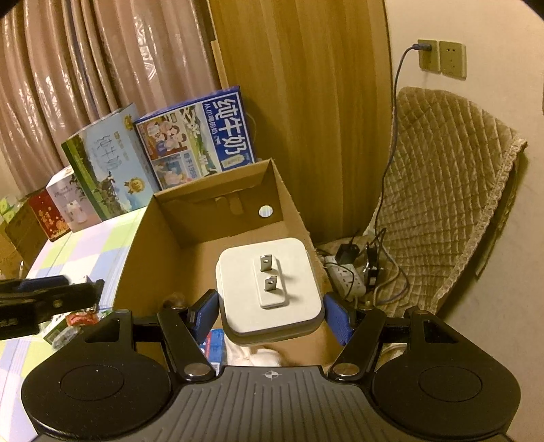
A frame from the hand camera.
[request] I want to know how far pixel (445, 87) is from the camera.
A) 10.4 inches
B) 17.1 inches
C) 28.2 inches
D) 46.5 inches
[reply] B
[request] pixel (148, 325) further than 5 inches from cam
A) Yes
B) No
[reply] B
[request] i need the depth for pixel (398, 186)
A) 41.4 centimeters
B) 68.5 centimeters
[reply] B
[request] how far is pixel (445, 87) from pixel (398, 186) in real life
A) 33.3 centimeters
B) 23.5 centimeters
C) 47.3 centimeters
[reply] A
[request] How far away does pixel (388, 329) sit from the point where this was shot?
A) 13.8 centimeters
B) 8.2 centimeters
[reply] B
